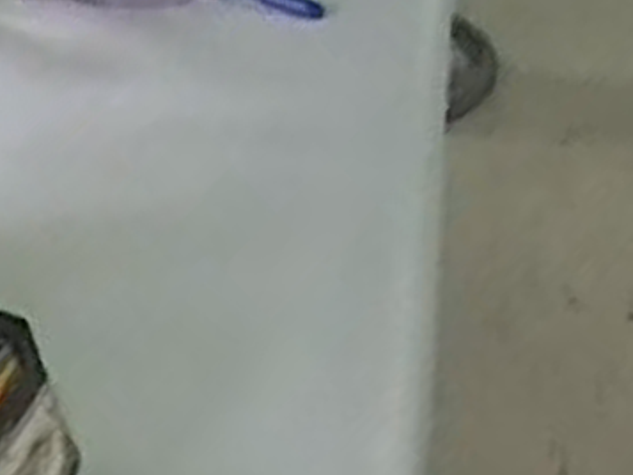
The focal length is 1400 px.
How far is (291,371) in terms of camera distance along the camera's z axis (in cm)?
57.7

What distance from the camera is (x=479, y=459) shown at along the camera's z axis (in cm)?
157.5

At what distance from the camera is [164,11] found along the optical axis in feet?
2.699

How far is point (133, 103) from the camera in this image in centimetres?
75.1

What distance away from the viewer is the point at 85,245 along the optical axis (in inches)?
25.26

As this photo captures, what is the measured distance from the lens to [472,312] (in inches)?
64.82

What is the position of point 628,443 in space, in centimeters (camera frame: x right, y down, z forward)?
(33.6, 22.3, 162.1)

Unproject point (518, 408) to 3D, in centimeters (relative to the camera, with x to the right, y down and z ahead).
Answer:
(21.8, 18.7, 161.2)

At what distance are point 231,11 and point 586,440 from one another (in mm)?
937

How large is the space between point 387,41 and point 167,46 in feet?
0.412

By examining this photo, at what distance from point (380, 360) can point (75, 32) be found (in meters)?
0.310

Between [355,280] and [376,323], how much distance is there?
0.078 ft

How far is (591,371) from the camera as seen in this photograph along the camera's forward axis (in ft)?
5.399

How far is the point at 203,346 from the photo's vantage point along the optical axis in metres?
0.580

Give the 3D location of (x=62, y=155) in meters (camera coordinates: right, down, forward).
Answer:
(-0.128, -0.041, 0.701)

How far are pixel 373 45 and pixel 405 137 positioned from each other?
92 mm

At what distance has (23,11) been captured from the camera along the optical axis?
0.820 meters

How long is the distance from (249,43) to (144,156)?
5.41 inches
